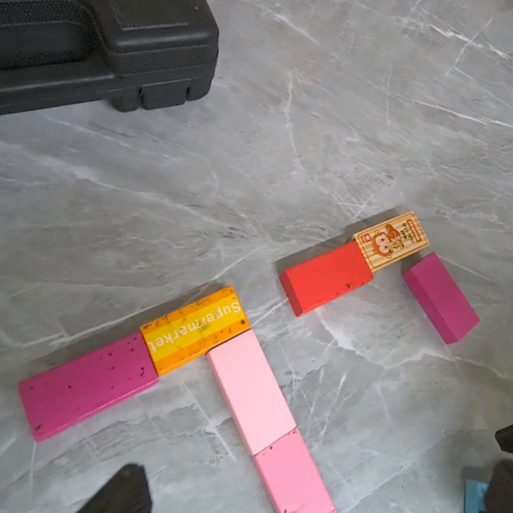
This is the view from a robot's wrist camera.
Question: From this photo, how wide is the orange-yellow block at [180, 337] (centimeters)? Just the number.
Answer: 2.8

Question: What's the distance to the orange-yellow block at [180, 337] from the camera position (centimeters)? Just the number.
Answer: 24.0

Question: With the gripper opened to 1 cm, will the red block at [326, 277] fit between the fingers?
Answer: no

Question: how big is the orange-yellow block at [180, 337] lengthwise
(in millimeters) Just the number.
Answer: 57

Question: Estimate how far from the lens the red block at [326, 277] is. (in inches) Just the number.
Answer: 11.2

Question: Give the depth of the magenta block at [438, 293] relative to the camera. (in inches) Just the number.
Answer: 12.3

